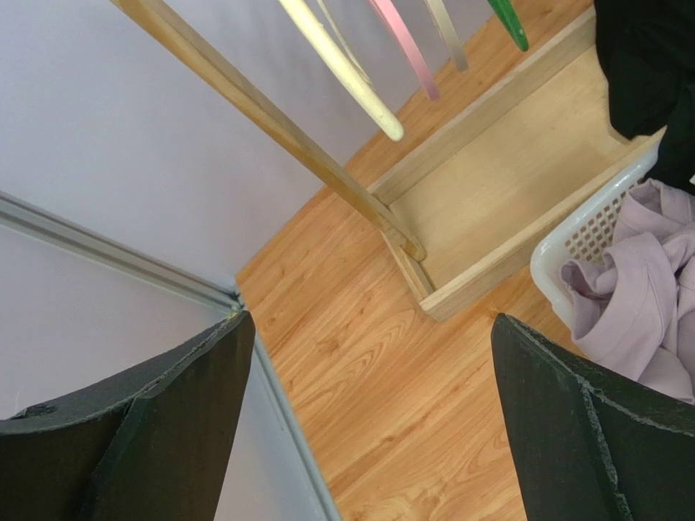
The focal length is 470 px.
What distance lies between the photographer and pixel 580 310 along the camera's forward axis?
418mm

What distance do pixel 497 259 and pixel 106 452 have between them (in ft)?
1.764

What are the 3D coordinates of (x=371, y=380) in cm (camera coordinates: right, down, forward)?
(3.5, 16.8, 65.7)

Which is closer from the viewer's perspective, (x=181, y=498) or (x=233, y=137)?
(x=181, y=498)

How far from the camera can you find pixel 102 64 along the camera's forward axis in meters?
0.603

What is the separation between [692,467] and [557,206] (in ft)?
1.749

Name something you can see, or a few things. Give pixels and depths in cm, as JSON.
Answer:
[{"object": "basket", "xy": [585, 234], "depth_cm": 47.6}, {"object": "lilac garment", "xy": [645, 293], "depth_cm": 37.1}]

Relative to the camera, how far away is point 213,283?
0.908 metres

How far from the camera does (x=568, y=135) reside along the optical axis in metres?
0.616

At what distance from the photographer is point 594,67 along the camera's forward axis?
63.2cm

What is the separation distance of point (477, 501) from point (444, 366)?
0.161 m

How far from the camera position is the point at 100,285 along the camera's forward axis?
0.703 metres

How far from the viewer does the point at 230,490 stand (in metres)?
0.576

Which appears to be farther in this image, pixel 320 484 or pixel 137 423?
pixel 320 484

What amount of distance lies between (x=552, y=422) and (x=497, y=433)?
0.485 m

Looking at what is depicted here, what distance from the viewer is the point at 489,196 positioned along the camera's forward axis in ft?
2.141

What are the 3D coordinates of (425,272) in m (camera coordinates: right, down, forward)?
(0.112, 0.017, 0.666)

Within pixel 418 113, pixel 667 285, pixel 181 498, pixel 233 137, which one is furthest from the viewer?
pixel 418 113
